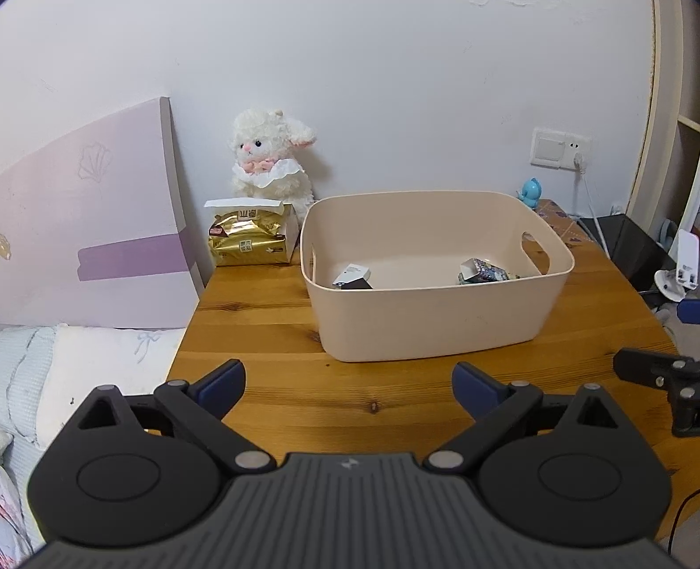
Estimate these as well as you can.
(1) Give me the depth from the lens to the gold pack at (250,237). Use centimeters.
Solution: It's roughly 51.4 cm from the lens.
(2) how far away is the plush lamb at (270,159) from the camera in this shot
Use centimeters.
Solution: It's roughly 55.2 cm from the lens.
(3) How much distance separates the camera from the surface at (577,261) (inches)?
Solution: 19.8 in.
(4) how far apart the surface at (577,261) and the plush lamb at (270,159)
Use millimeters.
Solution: Approximately 589 mm.
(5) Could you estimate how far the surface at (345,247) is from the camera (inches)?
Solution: It's 19.2 in away.
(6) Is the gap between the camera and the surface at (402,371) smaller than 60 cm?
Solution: Yes.
